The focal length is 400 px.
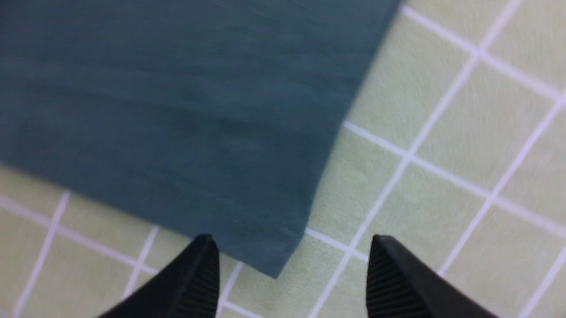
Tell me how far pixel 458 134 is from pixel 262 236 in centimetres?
9.0

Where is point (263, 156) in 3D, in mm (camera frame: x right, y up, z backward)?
(-9, 3, -162)

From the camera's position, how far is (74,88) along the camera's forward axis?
0.525 feet

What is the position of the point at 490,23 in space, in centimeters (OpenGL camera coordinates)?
(7.9, 5.5, -15.5)

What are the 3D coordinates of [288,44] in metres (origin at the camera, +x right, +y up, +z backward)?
(0.001, 0.047, -0.156)

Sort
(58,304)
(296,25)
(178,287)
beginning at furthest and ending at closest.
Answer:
(58,304), (296,25), (178,287)

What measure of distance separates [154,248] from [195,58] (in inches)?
3.22

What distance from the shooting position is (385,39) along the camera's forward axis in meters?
0.156

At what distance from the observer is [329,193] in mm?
166

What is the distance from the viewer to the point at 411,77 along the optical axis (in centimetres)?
15.8

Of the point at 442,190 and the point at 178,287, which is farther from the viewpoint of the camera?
the point at 442,190

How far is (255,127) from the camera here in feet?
0.527

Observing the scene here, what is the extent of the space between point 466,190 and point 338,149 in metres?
0.055

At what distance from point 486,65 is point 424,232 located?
7.1 centimetres

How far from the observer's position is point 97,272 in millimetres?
175

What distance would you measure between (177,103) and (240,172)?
38mm

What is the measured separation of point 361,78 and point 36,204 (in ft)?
0.477

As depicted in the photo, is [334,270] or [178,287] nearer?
[178,287]

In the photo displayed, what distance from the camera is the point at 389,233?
168 millimetres

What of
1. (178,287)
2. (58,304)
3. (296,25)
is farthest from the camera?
(58,304)

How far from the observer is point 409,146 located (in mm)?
162

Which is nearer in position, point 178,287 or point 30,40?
point 178,287

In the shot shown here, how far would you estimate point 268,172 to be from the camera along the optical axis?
16.4 centimetres
